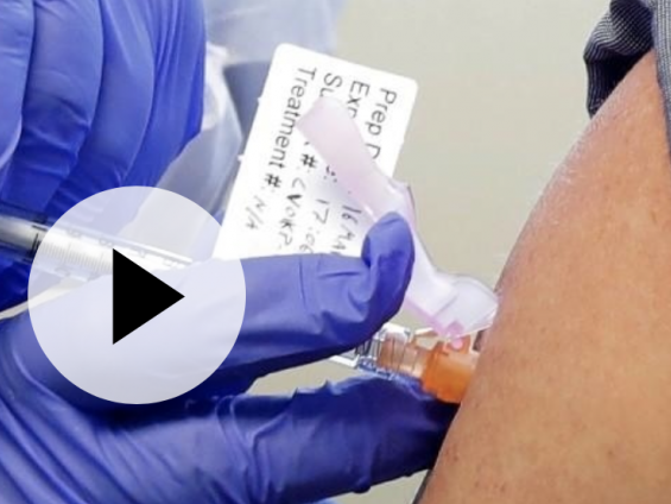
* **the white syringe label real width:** 2.8 centimeters
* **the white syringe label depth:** 32.8 centimeters
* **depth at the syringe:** 33.9 centimeters
